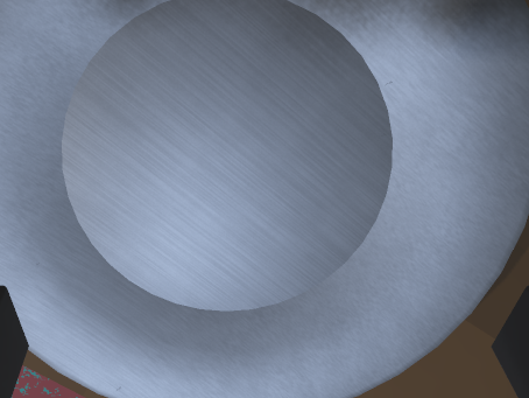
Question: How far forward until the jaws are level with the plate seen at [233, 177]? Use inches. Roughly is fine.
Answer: 4 in

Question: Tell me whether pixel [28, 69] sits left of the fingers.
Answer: yes

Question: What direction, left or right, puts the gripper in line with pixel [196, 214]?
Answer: left

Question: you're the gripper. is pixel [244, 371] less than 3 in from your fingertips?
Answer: no

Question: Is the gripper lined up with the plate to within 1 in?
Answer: no

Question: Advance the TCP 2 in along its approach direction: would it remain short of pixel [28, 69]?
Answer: yes

